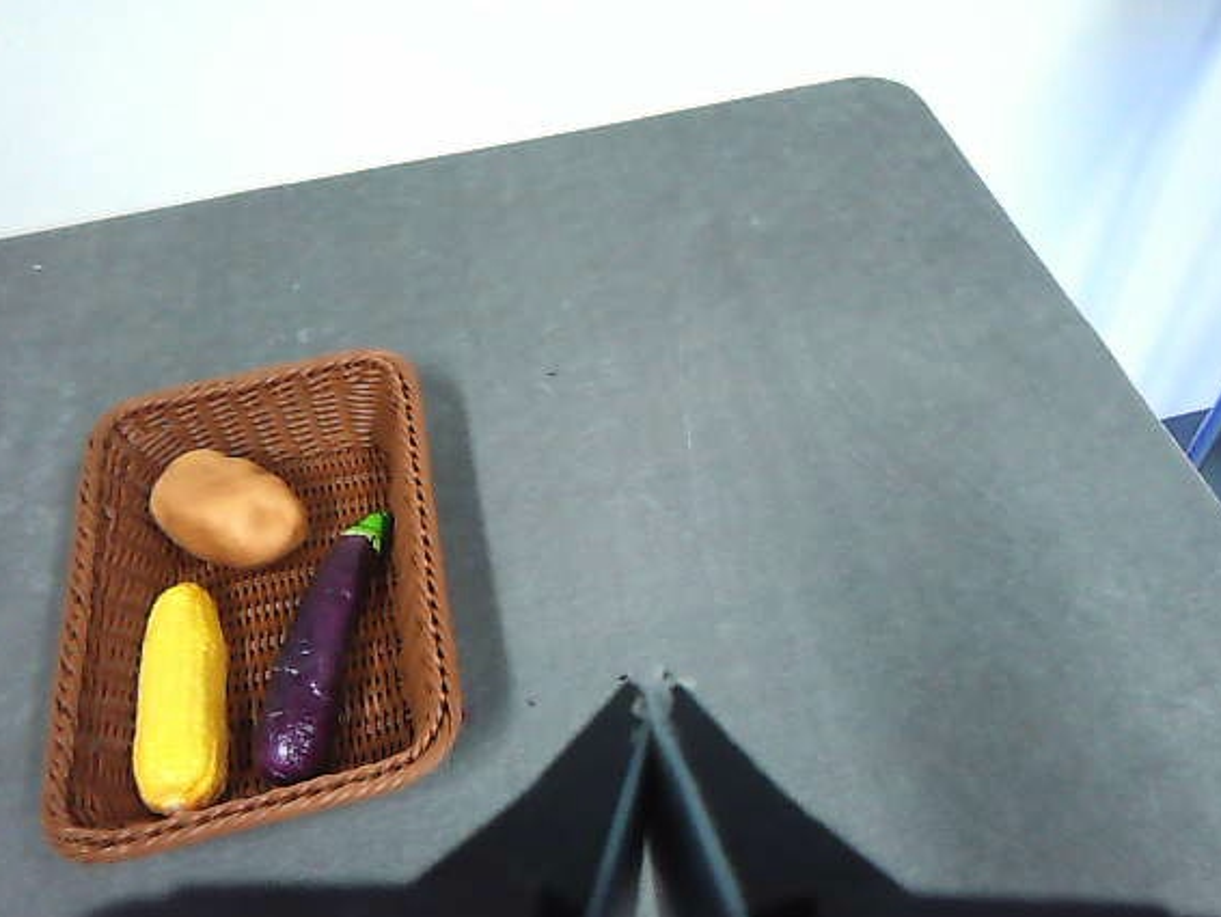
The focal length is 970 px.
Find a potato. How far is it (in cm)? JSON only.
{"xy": [225, 508], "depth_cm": 52.5}
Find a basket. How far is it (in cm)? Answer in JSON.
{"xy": [432, 562], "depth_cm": 51.2}
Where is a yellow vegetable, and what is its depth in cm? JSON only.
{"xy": [182, 693], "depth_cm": 48.2}
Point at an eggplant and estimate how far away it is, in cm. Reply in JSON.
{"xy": [318, 654], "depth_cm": 49.4}
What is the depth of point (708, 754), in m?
0.105
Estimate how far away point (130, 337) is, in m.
0.704
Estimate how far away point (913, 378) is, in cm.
66.2
